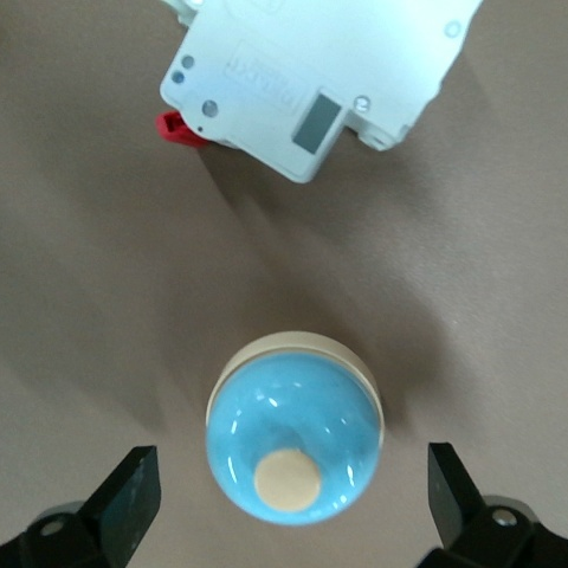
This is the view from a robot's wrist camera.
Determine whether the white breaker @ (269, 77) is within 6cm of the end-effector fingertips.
no
